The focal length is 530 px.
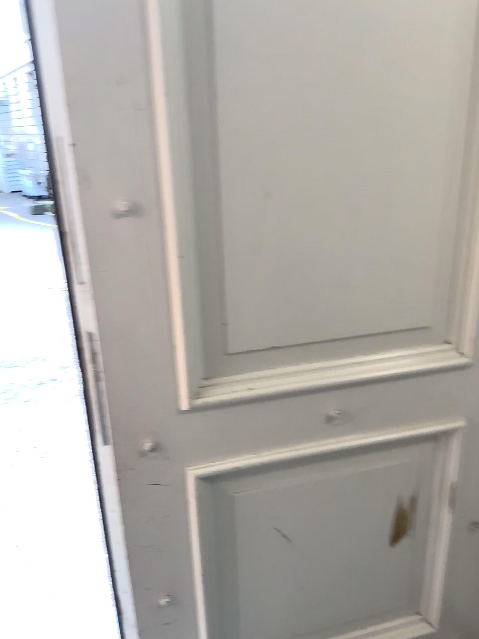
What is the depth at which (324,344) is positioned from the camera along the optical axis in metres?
0.97

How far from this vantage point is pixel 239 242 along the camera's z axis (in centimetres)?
86

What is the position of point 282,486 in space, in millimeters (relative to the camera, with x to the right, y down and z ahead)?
(85, 341, 1040)

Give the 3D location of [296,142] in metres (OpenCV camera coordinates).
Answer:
(0.09, -0.27, 0.83)

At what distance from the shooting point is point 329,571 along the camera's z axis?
115cm

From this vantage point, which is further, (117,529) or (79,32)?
(117,529)

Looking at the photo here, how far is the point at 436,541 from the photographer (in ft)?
3.89

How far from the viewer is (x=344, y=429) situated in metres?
1.02

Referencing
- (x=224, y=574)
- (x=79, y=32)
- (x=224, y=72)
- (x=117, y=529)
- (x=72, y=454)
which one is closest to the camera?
(x=79, y=32)

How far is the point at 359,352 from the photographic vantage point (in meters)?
0.99

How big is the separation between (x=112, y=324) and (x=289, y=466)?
0.45 metres

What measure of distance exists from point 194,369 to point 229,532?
14.7 inches

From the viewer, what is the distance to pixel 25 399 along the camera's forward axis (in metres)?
3.50

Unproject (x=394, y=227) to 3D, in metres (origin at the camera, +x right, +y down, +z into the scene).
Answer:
(0.27, -0.15, 0.92)

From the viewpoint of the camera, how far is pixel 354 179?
871 millimetres

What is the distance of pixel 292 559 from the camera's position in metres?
1.11

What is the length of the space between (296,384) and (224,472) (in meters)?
0.21

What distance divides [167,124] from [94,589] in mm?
1801

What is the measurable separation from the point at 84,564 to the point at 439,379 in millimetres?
1702

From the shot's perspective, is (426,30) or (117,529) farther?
(117,529)

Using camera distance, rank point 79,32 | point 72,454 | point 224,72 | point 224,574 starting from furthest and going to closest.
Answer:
point 72,454 → point 224,574 → point 224,72 → point 79,32

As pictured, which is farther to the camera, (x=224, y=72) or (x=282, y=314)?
(x=282, y=314)

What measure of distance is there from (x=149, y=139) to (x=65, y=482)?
2.29m
